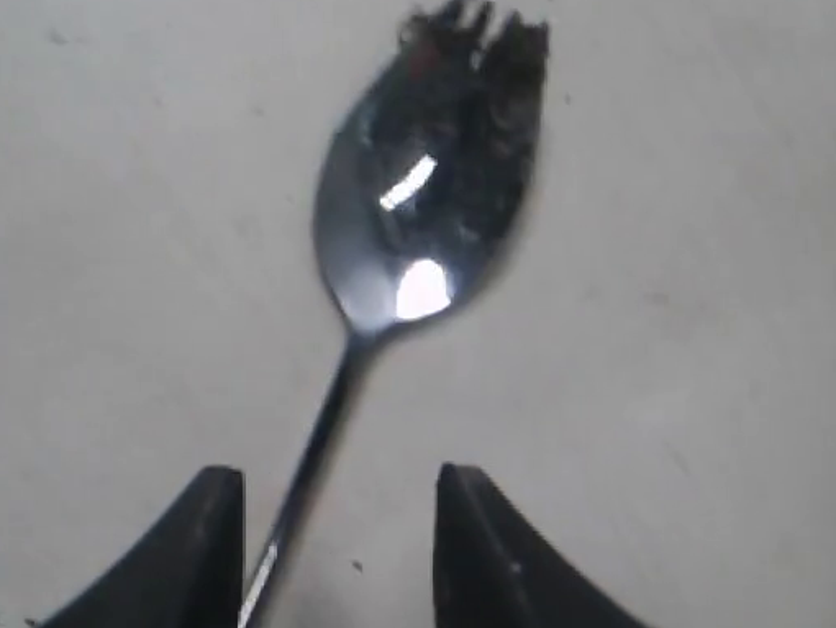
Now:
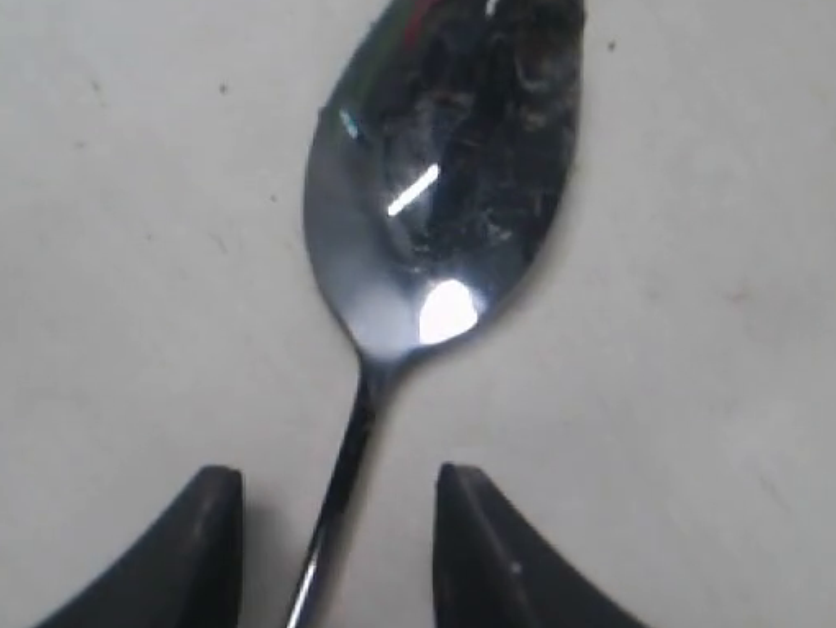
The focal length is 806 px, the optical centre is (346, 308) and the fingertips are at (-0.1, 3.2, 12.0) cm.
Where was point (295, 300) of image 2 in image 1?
[297, 278]
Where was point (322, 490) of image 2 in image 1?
[304, 438]
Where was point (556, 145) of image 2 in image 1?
[517, 169]
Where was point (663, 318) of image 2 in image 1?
[595, 311]
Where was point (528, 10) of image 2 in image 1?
[504, 68]
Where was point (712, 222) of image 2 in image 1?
[638, 236]
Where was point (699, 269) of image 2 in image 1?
[626, 273]
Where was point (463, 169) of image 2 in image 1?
[443, 182]
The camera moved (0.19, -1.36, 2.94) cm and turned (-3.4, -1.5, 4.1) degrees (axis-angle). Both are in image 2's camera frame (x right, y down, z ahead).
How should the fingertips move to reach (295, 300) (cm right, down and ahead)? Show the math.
In image 1: (297, 278)
Lens distortion: small
With the camera's turn undone = (297, 278) rotated by (3.4, 1.5, -4.1) degrees = (314, 233)
Shift in y = 233 − 300 = -67 px
Pixels from centre = 233 − 308 = -75 px
Depth = (focal length × move down − pixels from centre × move ahead) / shift = (806 × (-1.36) − (-75) × 2.94) / (-67) = (-1096.16 − (-220.5)) / (-67) = -875.66 / (-67) = 13.1 cm
Right of the camera = (x − centre x) × depth / focal length = (295 − 346) × 13.1 / 806 = -0.8 cm
Down from the camera = (y − centre y) × depth / focal length = (300 − 308) × 13.1 / 806 = -0.1 cm
From the fingertips = (right, down, depth) − fingertips = (-0.8, -0.1, 13.1) − (-0.1, 3.2, 12.0) = (-0.7, -3.3, 1.1) cm
Between the fingers? no
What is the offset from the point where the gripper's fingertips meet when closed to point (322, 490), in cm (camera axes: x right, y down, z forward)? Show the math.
In image 1: (304, 438)
Lens distortion: small
With the camera's turn undone = (304, 438) rotated by (3.4, 1.5, -4.1) degrees = (333, 391)
Shift in y = 391 − 490 = -99 px
Pixels from centre = 391 − 308 = 83 px
Depth = (focal length × move down − pixels from centre × move ahead) / shift = (806 × (-1.36) − 83 × 2.94) / (-99) = (-1096.16 − 244.02) / (-99) = -1340.18 / (-99) = 13.5 cm
Right of the camera = (x − centre x) × depth / focal length = (322 − 346) × 13.5 / 806 = -0.4 cm
Down from the camera = (y − centre y) × depth / focal length = (490 − 308) × 13.5 / 806 = 3.0 cm
From the fingertips = (right, down, depth) − fingertips = (-0.4, 3.0, 13.5) − (-0.1, 3.2, 12.0) = (-0.3, -0.2, 1.5) cm
Between the fingers? maybe
